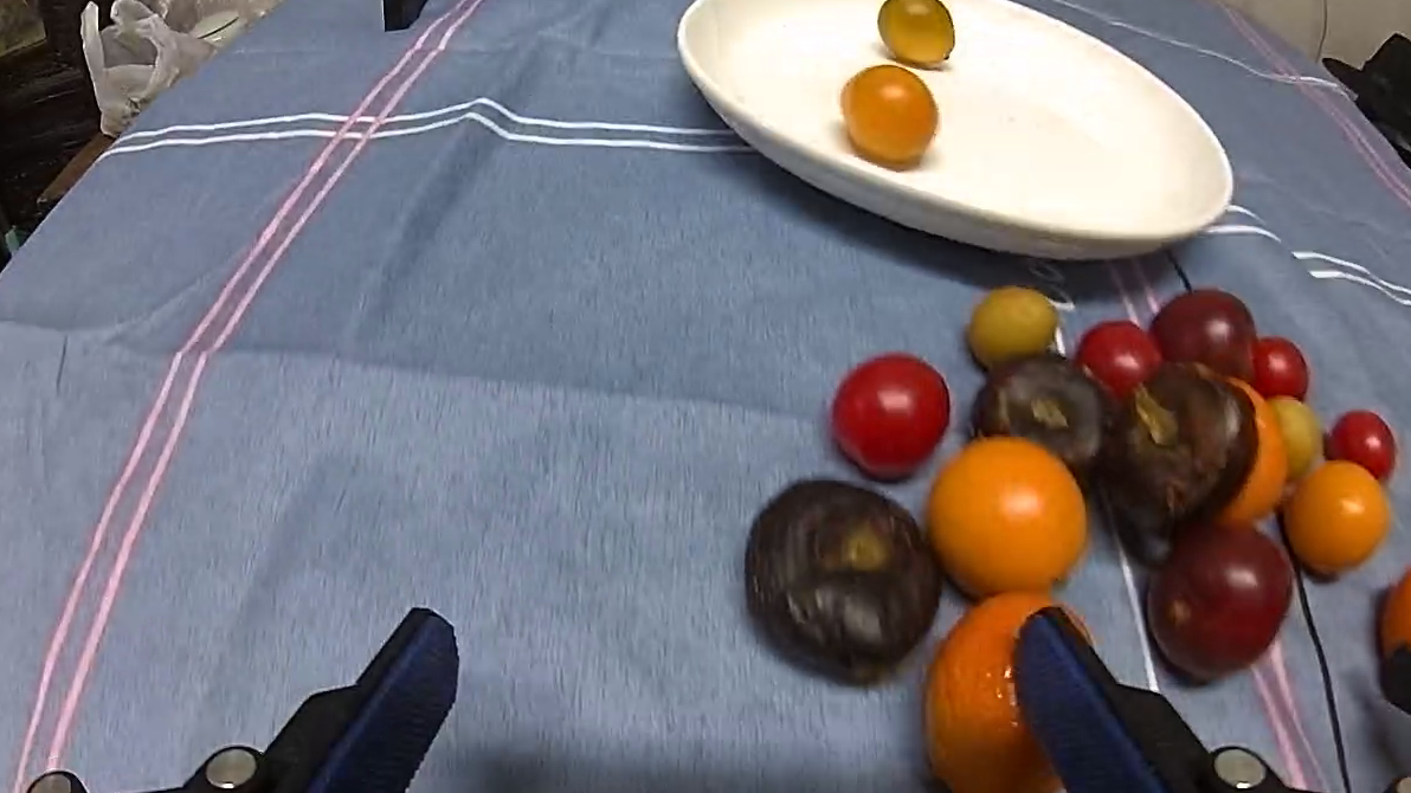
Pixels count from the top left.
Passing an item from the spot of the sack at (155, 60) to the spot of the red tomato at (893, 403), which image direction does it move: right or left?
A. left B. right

B

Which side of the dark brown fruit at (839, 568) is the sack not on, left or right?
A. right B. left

A

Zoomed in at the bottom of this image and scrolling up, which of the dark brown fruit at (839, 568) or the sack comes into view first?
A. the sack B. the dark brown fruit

B

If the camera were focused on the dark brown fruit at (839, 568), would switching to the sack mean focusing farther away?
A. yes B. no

A

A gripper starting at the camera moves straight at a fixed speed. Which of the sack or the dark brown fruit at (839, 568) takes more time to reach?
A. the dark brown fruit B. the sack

B

